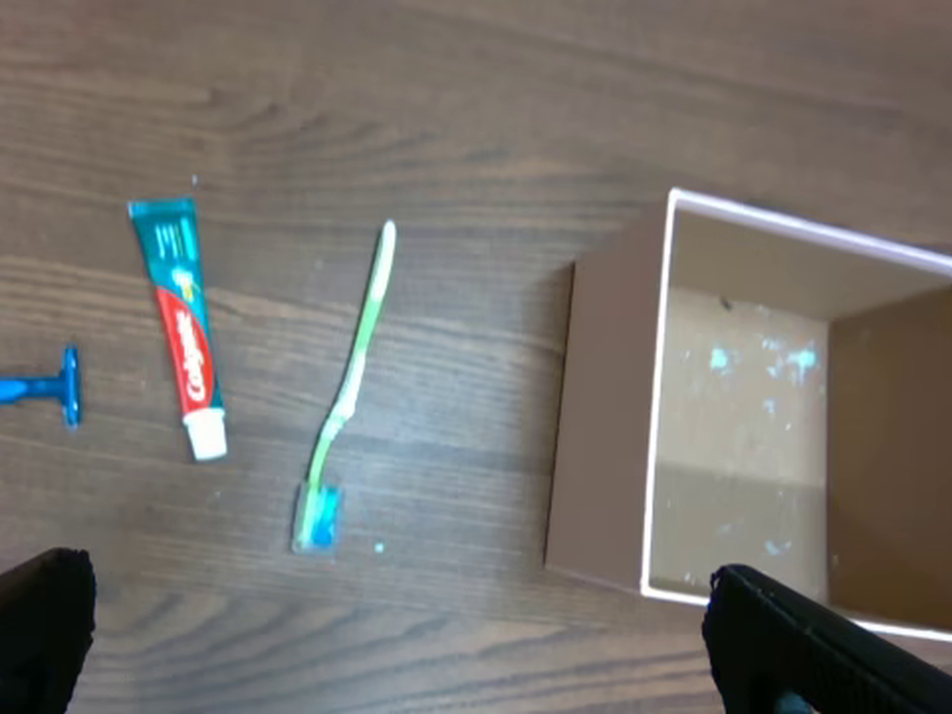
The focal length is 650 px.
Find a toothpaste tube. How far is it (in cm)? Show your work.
Location: (163, 219)
Opposite edges: (160, 201), (198, 460)
Size in pixels = √((198 - 160)² + (460 - 201)²) = 262 px
Real size ≈ 14.4 cm
Distance from the camera = focal length · real size / size in pixels = 650 · 14.4 / 262 = 35.7 cm
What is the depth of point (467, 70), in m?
0.417
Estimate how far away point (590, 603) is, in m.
0.362
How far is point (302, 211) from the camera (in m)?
0.377
